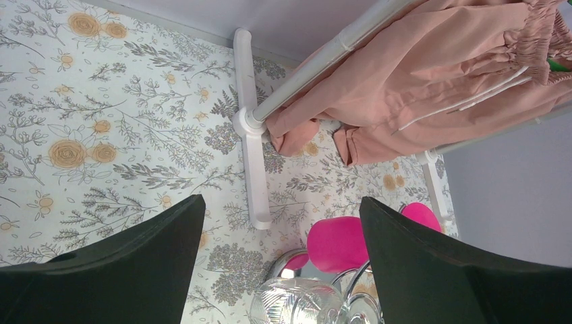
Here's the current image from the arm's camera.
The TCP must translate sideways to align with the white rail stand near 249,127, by 0.063 meters left.
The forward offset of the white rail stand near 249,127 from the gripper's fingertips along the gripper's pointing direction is 0.285 meters.
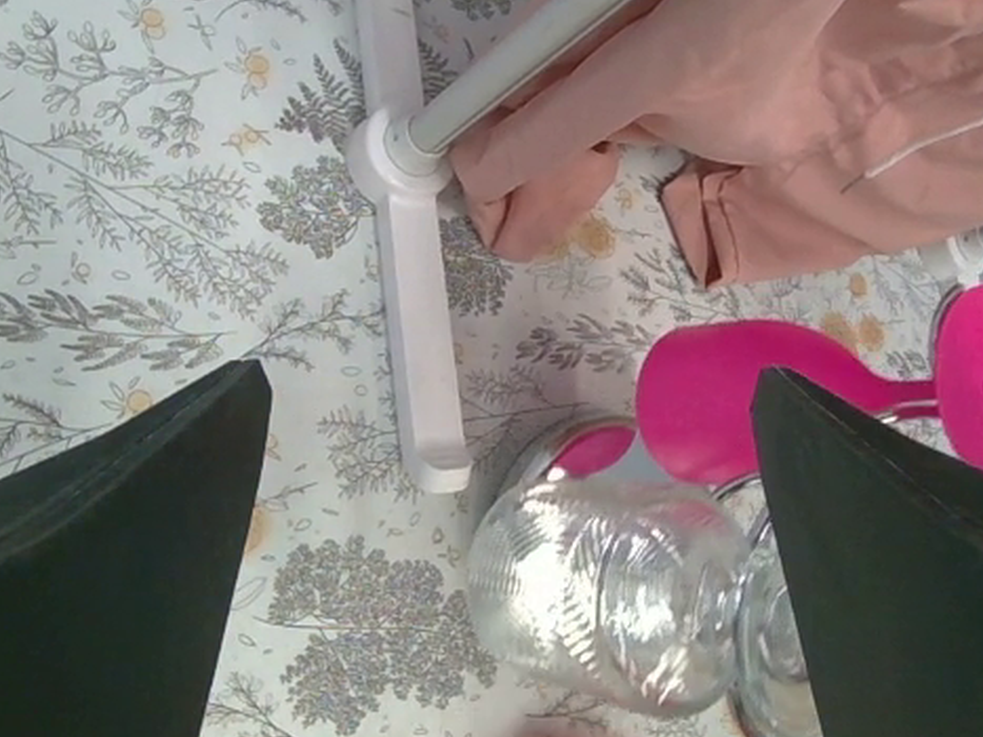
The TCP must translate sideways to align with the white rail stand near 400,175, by 0.067 meters left.
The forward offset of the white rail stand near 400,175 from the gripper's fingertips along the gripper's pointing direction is 0.274 meters.
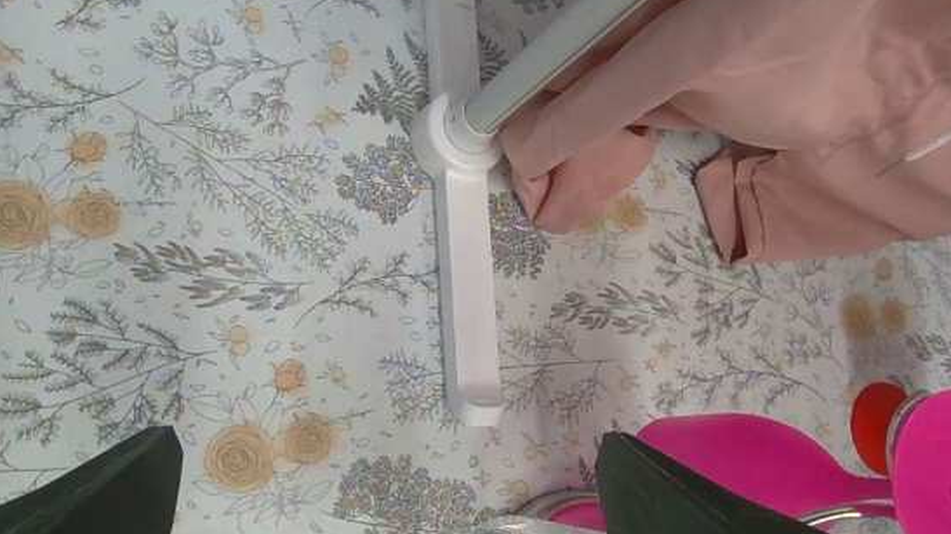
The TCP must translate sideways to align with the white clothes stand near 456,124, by 0.035 meters right.
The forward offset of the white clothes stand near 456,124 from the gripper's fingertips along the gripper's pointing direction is 0.322 meters.
